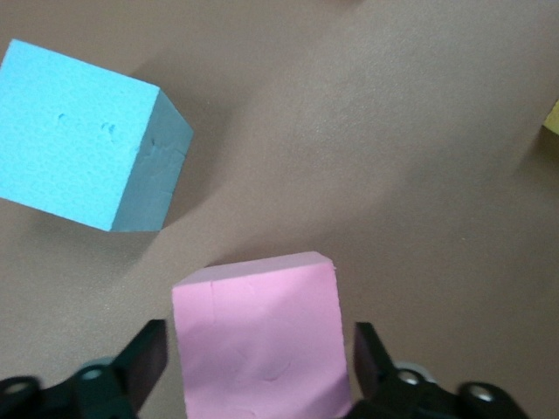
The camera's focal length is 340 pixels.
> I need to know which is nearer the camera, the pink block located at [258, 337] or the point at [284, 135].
The pink block located at [258, 337].
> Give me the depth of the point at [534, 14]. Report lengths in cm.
20.4 centimeters.
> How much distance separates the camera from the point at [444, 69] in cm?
20.0 centimeters.
